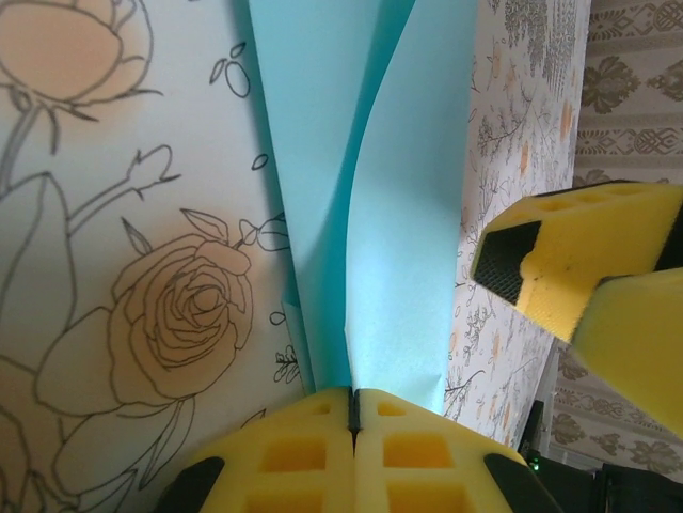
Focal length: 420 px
A string stretched from the spot at <318, 180> to the spot at <536, 71> would measure 23.8 centimeters.
Along the camera's viewing axis, the spot at <343, 90> is 8.3 centimeters out.
Subtracting the depth of the spot at <459, 169> from that of the spot at <536, 71> gives 13.9 centimeters.
From the lens, the spot at <318, 180> is about 8.2 centimeters away.
Seen from the camera, the spot at <591, 290> lies at a depth of 11.6 centimeters.
